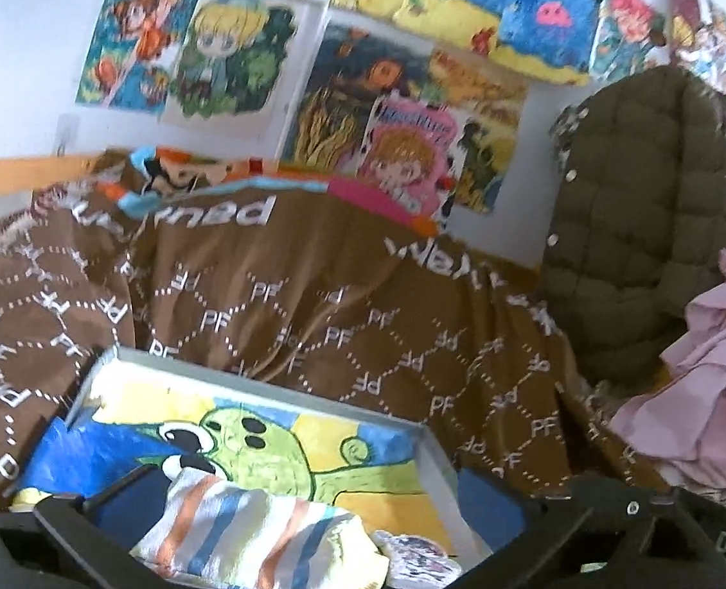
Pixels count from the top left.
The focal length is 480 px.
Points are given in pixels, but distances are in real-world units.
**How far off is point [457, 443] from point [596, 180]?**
About 60.5 cm, straight-line.

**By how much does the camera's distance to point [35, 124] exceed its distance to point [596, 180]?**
Close to 14.9 cm.

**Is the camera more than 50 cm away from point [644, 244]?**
Yes

